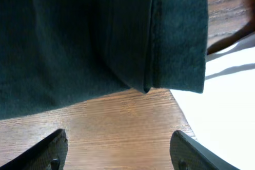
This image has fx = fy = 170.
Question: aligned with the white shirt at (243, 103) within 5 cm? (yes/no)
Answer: no

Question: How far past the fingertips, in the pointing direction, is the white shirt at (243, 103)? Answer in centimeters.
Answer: ~1.2 cm

